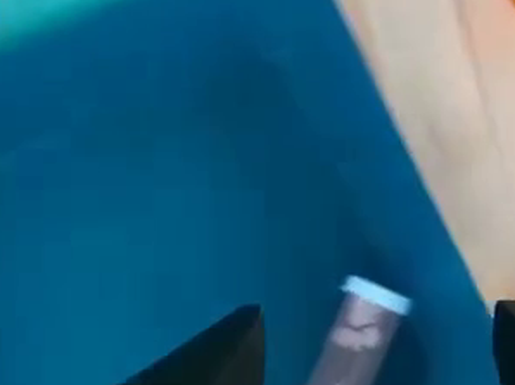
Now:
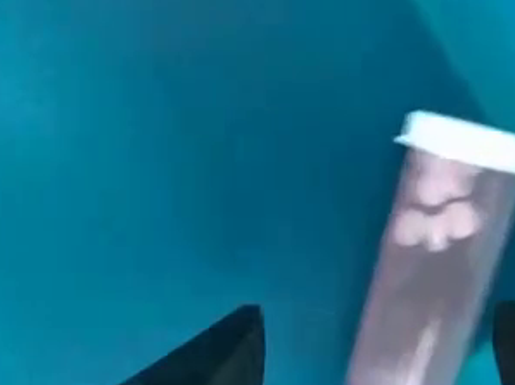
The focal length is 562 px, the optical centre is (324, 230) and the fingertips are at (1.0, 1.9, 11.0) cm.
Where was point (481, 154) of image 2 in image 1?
[382, 300]
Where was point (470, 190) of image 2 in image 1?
[376, 321]
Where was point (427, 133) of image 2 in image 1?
[356, 286]
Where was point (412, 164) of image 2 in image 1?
[347, 303]
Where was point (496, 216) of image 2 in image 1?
[384, 338]
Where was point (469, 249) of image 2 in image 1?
[371, 352]
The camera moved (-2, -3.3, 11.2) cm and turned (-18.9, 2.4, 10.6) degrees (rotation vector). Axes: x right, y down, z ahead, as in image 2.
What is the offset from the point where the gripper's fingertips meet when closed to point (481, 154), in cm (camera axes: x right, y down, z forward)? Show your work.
In image 1: (382, 300)
Lens distortion: small
With the camera's turn undone = (382, 300) rotated by (18.9, -2.4, -10.6) degrees = (354, 104)
Parallax in x = 354 - 481 = -127 px
Pixels from centre = 354 - 324 = 30 px
Depth = (focal length * move right - pixels from centre * move ahead) / parallax = (562 * (-2) - 30 * 11.2) / (-127) = (-1124 - 336) / (-127) = -1460 / (-127) = 11.5 cm
Right of the camera = (x - centre x) * depth / focal length = (481 - 324) * 11.5 / 562 = 3.2 cm
Down from the camera = (y - centre y) * depth / focal length = (154 - 230) * 11.5 / 562 = -1.6 cm
From the fingertips = (right, down, depth) - fingertips = (3.2, -1.6, 11.5) - (1.0, 1.9, 11.0) = (2.2, -3.5, 0.5) cm
Would the fingertips close on that exact spot? no
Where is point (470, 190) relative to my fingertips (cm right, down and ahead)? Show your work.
In image 1: (376, 321)
Lens distortion: small
With the camera's turn undone = (376, 321) rotated by (18.9, -2.4, -10.6) degrees = (351, 126)
Parallax in x = 351 - 470 = -119 px
Pixels from centre = 351 - 324 = 27 px
Depth = (focal length * move right - pixels from centre * move ahead) / parallax = (562 * (-2) - 27 * 11.2) / (-119) = (-1124 - 302.4) / (-119) = -1426.4 / (-119) = 12.0 cm
Right of the camera = (x - centre x) * depth / focal length = (470 - 324) * 12.0 / 562 = 3.1 cm
Down from the camera = (y - centre y) * depth / focal length = (190 - 230) * 12.0 / 562 = -0.9 cm
From the fingertips = (right, down, depth) - fingertips = (3.1, -0.9, 12.0) - (1.0, 1.9, 11.0) = (2.1, -2.8, 1.0) cm
Would the fingertips close on that exact spot? no
